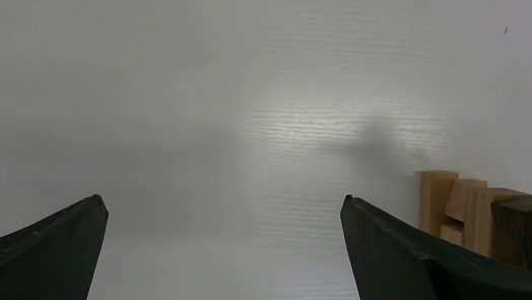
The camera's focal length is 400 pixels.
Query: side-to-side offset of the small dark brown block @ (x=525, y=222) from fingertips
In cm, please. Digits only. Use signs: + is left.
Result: -18.4
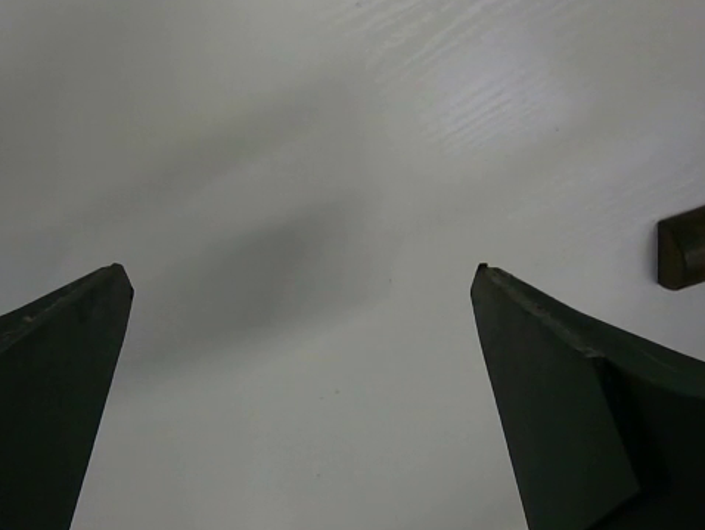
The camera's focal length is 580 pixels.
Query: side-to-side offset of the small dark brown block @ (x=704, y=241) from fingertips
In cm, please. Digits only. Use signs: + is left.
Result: -16.8
